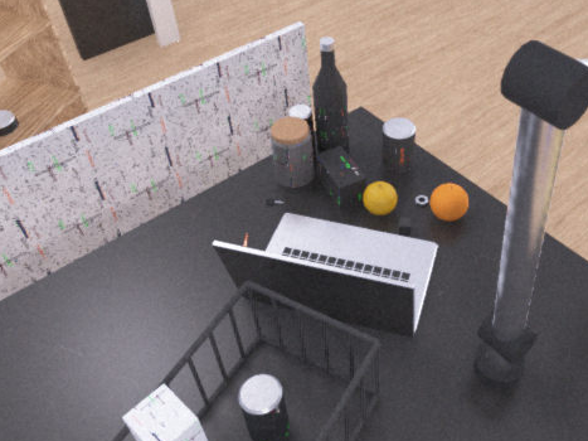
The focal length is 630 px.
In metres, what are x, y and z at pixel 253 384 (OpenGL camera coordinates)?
(-0.059, -0.249, -0.968)

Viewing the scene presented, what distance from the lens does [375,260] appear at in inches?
49.17

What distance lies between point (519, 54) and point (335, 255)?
729 millimetres

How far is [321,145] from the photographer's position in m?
1.456

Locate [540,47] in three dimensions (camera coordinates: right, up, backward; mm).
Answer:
(243, 171, -589)

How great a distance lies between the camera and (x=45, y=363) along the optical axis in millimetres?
1179

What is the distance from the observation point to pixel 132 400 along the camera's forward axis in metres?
1.110

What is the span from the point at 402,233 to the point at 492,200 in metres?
0.227

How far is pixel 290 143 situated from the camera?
133.2 centimetres

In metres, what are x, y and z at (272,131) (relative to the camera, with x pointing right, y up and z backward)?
(-0.044, 0.190, -1.349)

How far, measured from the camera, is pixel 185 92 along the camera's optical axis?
5.145 ft

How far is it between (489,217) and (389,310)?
39.9 centimetres

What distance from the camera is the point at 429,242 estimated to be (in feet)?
4.155

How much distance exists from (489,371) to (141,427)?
1.828 ft

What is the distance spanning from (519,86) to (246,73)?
3.730ft

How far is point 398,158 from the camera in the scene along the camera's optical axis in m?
1.395

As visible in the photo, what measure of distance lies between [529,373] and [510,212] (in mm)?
444

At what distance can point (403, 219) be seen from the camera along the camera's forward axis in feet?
4.260
